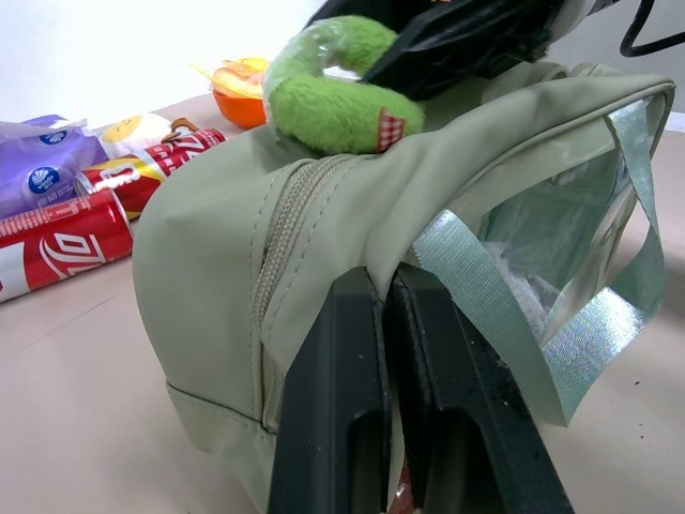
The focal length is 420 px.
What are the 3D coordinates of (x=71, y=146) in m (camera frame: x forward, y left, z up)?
(0.344, 0.223, 0.091)

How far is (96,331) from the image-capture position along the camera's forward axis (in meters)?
0.28

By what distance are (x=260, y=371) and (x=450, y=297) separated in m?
0.07

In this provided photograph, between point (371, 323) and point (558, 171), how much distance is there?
93 millimetres

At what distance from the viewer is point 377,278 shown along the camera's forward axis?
0.09 meters

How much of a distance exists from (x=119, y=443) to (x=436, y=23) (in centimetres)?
23.2

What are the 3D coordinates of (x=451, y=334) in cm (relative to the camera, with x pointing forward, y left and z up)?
(6.8, -1.7, -1.2)

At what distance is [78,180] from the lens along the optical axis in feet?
1.13

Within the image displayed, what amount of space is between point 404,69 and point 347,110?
0.03 m

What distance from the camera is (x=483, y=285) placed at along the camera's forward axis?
108 mm

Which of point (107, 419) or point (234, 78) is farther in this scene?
point (234, 78)

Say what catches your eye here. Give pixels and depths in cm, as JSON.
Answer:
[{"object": "keychain", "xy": [332, 91], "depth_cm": 12.6}]

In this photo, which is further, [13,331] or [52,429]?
[13,331]

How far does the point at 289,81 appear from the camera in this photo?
0.424 feet

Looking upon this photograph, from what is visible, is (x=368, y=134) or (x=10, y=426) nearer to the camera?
(x=368, y=134)

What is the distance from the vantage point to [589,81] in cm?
13.4

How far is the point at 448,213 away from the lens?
10.4 centimetres

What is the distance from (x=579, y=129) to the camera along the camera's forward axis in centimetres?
13.2
